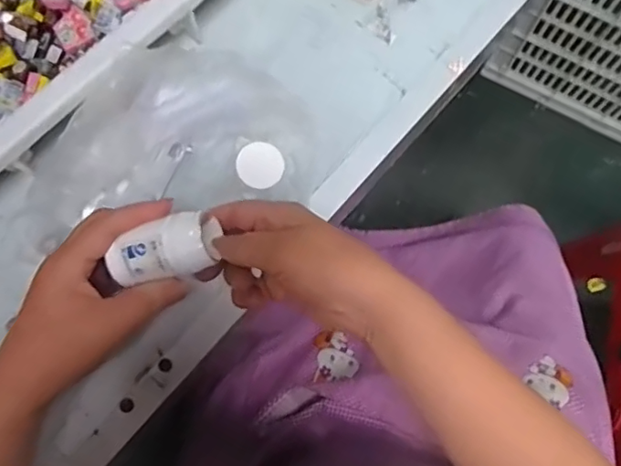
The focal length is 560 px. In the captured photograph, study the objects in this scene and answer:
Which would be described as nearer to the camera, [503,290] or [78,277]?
[78,277]

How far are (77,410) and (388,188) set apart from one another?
792 mm

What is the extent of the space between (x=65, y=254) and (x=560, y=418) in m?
0.306

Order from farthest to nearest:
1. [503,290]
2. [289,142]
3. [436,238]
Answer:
1. [436,238]
2. [503,290]
3. [289,142]

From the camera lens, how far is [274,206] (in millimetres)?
355

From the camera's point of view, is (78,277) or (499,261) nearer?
(78,277)

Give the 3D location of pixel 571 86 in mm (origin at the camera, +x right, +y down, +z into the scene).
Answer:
(532, -299, 1106)

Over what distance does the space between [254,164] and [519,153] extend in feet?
2.654

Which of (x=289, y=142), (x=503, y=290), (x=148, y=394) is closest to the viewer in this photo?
(x=148, y=394)

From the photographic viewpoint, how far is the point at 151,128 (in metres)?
0.433

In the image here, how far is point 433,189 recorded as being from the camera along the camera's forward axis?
110.1 cm

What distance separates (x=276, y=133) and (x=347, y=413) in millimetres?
235

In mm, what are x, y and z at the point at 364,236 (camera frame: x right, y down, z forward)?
(68, 4, 690)

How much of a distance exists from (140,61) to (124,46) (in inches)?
0.78

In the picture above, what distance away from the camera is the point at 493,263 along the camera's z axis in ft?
1.880

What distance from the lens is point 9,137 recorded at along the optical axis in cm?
39.8

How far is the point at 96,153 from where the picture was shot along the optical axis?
0.419m

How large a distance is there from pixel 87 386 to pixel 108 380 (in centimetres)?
1.5

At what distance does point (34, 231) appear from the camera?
0.426 metres

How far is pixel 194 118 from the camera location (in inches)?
17.59

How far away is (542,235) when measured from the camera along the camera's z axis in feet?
1.924

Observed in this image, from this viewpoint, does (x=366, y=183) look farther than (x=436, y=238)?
No

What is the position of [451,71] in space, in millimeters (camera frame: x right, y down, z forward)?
(126, -143, 488)
